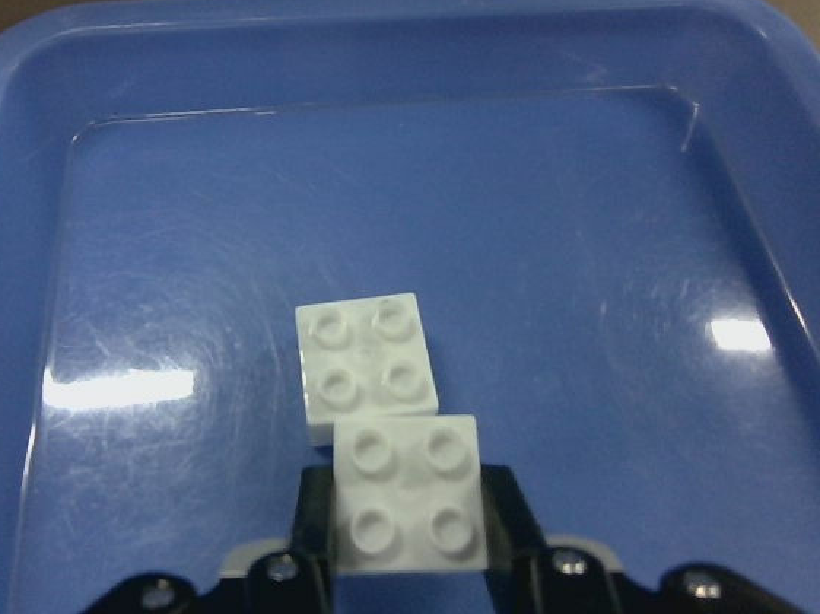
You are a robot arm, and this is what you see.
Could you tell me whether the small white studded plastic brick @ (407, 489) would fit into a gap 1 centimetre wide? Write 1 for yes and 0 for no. 0
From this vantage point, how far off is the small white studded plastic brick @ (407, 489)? ~14.8 centimetres
